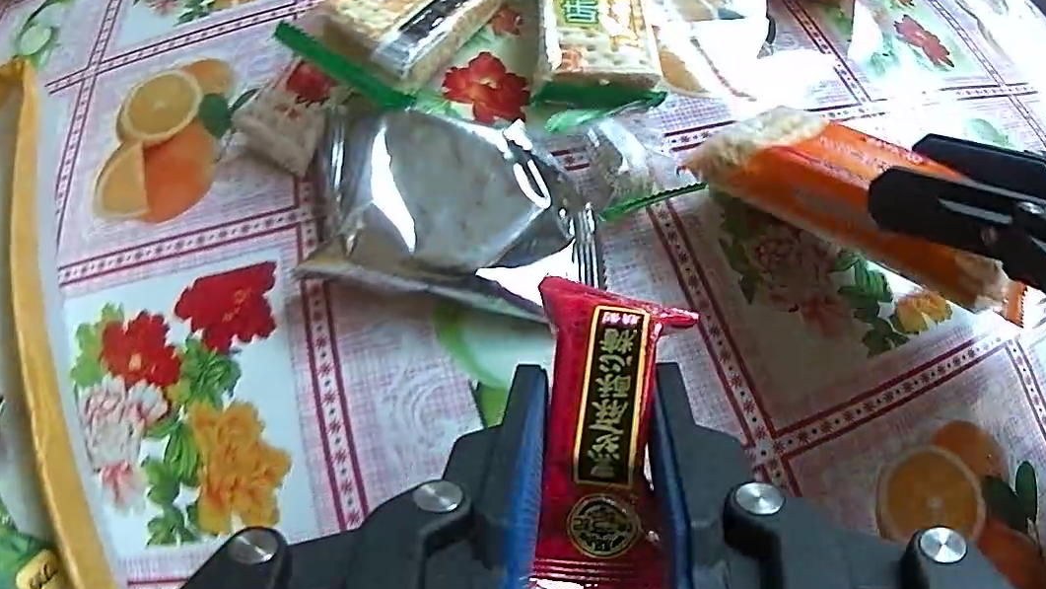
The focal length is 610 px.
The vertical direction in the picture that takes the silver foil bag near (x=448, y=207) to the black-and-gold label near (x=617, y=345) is down.
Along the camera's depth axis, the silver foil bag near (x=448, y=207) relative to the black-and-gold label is farther.
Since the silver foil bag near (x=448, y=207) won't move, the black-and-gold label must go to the left in the image to meet it.
